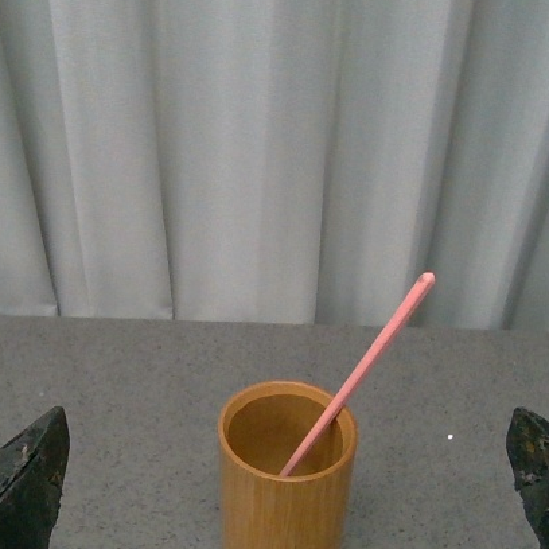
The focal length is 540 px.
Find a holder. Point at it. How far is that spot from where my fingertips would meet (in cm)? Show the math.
Where the fingertips would meet: at (275, 421), depth ≈ 10.0 cm
Holder: at (287, 498), depth ≈ 28.4 cm
Ahead = object depth − fingertip depth = 28.4 − 10.0 = 18.4 cm
Right of the fingertips ≈ 2.1 cm
Down from the fingertips ≈ 8.2 cm
Distance = √(ahead² + right² + down²) = √(18.4² + 2.1² + 8.2²) = 20.3 cm
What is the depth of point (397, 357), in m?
0.58
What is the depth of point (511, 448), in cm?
9.9
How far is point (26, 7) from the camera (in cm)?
49.3
